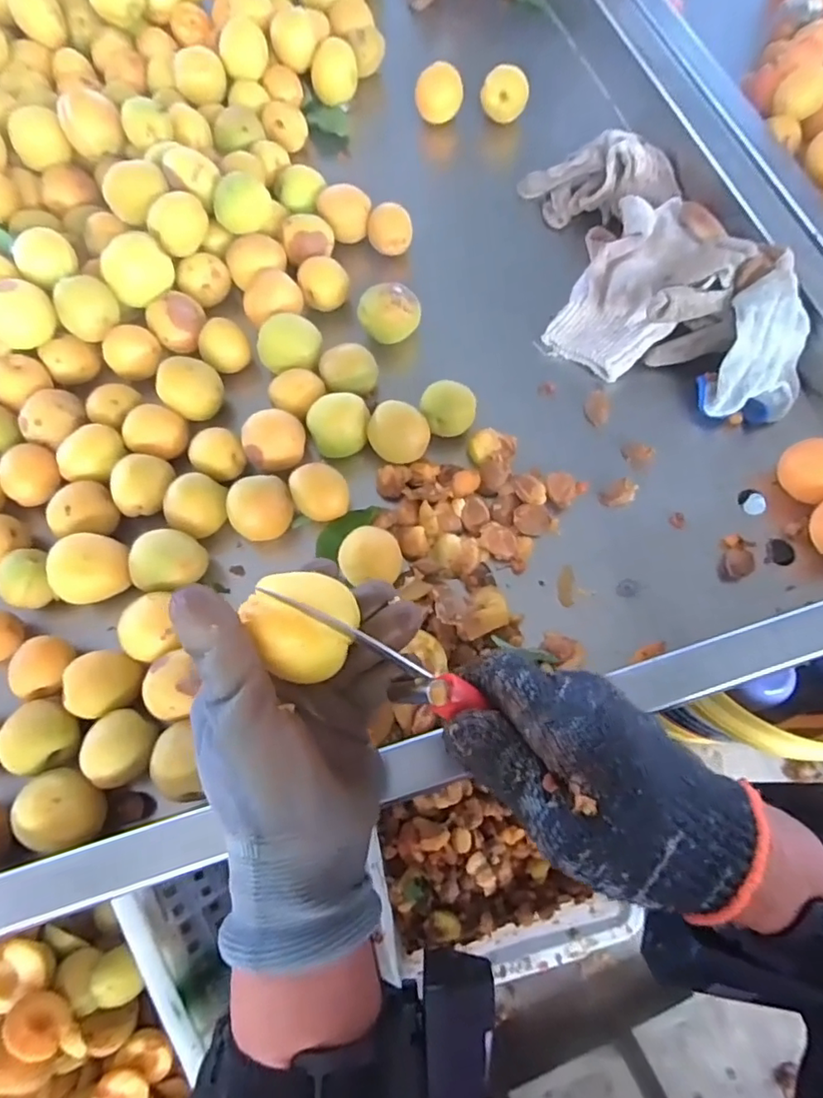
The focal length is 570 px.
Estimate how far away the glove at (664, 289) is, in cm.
42.1
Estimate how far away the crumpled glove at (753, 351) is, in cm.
40.0
